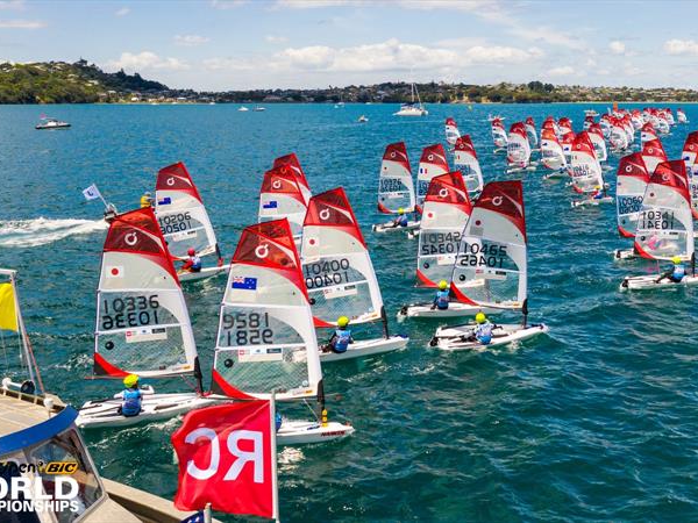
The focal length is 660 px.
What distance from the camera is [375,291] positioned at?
35.4m

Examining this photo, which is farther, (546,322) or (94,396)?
(546,322)

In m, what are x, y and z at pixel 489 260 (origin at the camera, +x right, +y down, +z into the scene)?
(8.10, -0.03, 37.70)

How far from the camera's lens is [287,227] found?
27410 millimetres

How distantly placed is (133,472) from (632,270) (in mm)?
38084

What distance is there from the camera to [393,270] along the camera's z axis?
4931cm

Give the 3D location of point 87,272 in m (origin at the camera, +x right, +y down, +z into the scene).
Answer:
(-19.39, 0.82, 49.15)

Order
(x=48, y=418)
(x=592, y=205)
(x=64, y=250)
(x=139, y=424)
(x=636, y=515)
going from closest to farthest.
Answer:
1. (x=48, y=418)
2. (x=636, y=515)
3. (x=139, y=424)
4. (x=64, y=250)
5. (x=592, y=205)

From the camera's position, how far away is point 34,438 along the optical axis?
13.1 metres

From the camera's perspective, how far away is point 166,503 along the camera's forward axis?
15.8 metres

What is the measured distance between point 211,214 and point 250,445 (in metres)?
58.6

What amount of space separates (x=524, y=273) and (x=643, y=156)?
32.9 m

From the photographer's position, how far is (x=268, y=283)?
27.0 meters

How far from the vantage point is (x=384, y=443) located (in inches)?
1025

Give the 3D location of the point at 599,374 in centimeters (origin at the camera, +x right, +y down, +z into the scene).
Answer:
(1235, 559, 3200)

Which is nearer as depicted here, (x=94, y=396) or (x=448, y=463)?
(x=448, y=463)

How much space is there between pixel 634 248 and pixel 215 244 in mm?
31504

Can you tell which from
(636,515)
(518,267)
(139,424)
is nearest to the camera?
(636,515)

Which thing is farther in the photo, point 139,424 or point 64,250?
point 64,250

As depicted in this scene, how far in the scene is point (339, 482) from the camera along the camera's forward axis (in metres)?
23.3

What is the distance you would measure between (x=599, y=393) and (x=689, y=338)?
31.2ft

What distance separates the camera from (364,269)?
35209 mm

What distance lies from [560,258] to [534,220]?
14.3 meters
